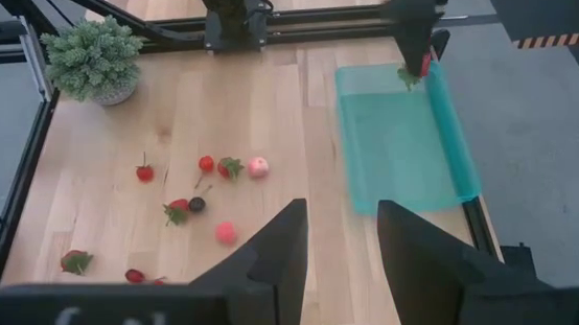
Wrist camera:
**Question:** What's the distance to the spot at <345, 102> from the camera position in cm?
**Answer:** 63

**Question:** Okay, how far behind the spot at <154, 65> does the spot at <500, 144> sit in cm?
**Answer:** 82

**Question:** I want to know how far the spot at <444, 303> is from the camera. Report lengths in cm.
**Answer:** 6

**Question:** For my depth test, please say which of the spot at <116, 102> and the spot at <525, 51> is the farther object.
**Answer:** spot at <525, 51>

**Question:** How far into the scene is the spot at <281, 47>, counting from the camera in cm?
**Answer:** 70

